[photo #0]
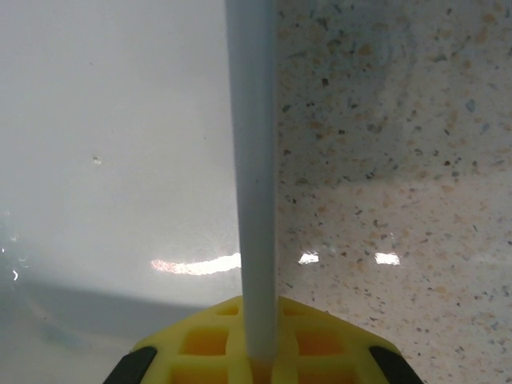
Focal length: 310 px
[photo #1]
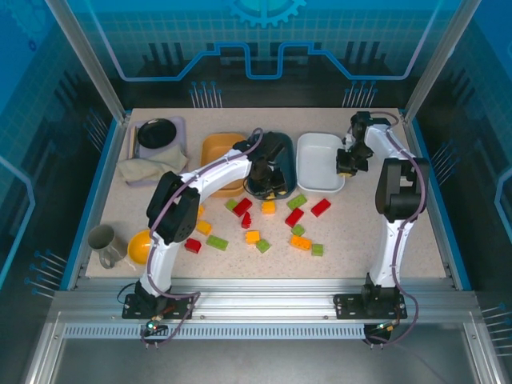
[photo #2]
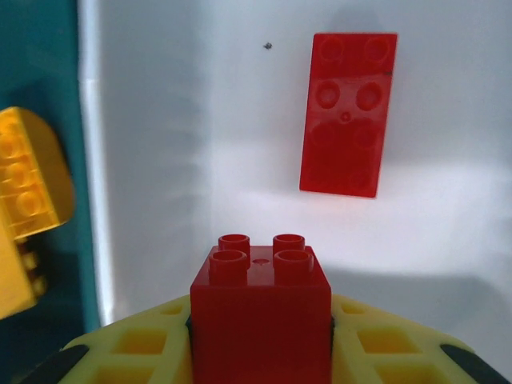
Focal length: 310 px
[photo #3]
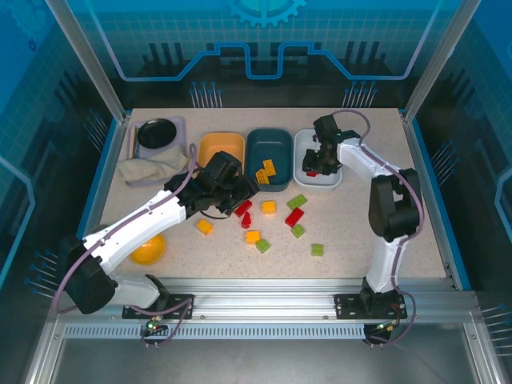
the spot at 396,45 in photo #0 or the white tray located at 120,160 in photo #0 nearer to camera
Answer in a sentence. Of the white tray located at 120,160 in photo #0 and the spot at 396,45 in photo #0, the one nearer the lens is the spot at 396,45 in photo #0.
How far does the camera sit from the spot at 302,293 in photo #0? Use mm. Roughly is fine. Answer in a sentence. Measured from the camera, the spot at 302,293 in photo #0 is 136 millimetres away.
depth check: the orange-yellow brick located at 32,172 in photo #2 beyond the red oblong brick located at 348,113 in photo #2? yes
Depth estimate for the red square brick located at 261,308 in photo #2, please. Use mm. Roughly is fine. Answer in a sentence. The photo places the red square brick located at 261,308 in photo #2 at a depth of 69 millimetres.
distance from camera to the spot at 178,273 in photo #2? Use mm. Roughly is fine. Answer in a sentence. The estimated depth of the spot at 178,273 in photo #2 from the camera is 147 millimetres.
